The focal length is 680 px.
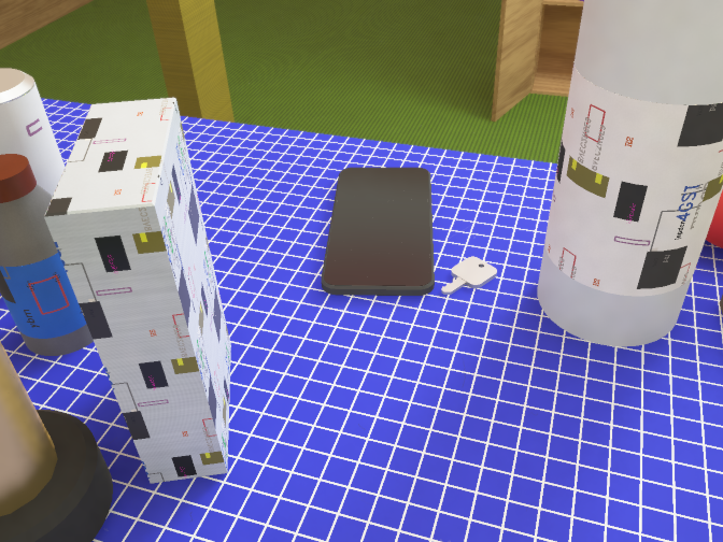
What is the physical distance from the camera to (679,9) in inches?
11.13

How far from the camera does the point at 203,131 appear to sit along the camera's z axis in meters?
0.642

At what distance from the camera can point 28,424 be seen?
0.944 feet

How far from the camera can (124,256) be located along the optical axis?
0.255m

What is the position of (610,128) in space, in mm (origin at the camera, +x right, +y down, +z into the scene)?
(122, -70, 328)

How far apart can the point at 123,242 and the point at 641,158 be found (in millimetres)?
241

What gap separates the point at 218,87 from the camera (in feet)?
4.988

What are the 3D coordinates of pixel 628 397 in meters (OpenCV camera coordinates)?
(0.148, 0.070, 0.372)

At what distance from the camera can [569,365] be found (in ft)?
1.289

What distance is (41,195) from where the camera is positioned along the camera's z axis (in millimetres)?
374

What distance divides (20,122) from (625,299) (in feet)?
1.209

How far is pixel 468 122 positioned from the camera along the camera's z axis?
210.5 centimetres

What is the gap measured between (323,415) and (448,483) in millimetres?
78

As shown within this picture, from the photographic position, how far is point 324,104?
2238 mm

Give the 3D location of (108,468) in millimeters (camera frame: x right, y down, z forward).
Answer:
(-127, 99, 343)

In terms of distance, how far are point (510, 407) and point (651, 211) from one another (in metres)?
0.127
